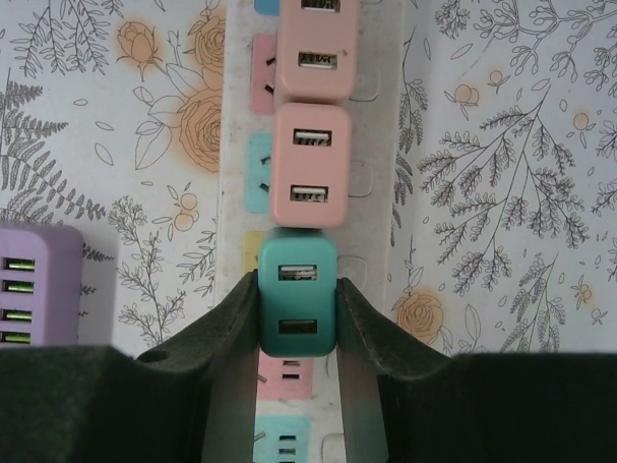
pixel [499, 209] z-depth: 8.6 inches
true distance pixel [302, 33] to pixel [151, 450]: 4.8 inches
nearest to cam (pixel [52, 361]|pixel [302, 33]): Pixel [52, 361]
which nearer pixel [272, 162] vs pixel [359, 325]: Pixel [359, 325]
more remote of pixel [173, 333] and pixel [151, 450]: Pixel [173, 333]
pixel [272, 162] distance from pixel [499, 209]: 5.7 inches
